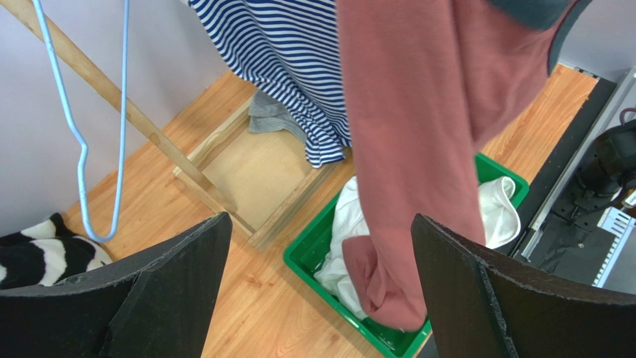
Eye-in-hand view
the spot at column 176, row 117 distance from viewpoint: 76.0 centimetres
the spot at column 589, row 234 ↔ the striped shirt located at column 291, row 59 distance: 58.6 centimetres
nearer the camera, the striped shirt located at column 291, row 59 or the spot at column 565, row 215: The striped shirt located at column 291, row 59
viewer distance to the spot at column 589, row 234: 55.5 centimetres
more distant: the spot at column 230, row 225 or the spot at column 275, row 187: The spot at column 275, row 187
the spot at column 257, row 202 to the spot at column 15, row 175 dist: 42.3 centimetres
